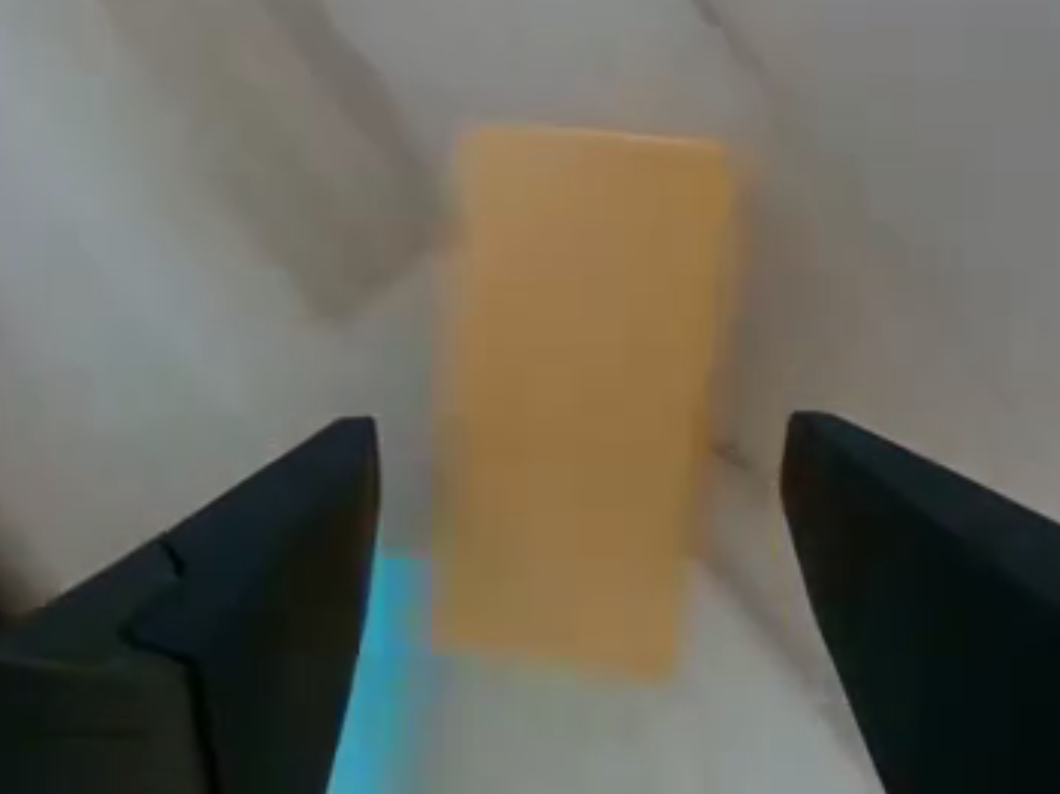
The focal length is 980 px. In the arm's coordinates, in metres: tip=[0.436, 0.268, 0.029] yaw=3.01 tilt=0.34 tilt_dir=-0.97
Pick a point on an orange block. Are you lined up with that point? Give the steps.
Orange block: at (578, 384)
Going straight down, the gripper lands at: (580, 461)
Error right in the picture ≈ 0.000 m
Error up in the picture ≈ 0.009 m
Picture right, in the arm's axes = (cos(yaw), sin(yaw)) = (cos(3.01), sin(3.01)) = (-0.991, 0.131)
Picture up, in the arm's axes = (-sin(yaw), cos(yaw)) = (-0.131, -0.991)
Move = error right × picture right + error up × picture up = 0.000 × (-0.991, 0.131) + 0.009 × (-0.131, -0.991) = (-0.001, -0.009) m
New position = tip + move = (0.436, 0.268) + (-0.001, -0.009) = (0.435, 0.259) m
Length of the move = √((-0.001)² + (-0.009)²) = 0.009 m
Lined up (within 0.02 m)? 0.009 < 0.02, so yes
